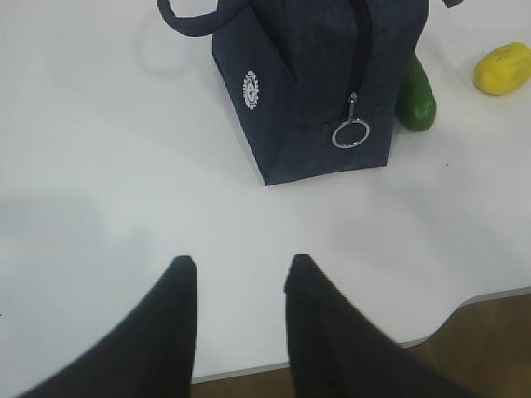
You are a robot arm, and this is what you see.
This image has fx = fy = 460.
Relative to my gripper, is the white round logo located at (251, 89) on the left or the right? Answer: right
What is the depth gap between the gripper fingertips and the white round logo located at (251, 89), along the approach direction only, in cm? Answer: 32.9
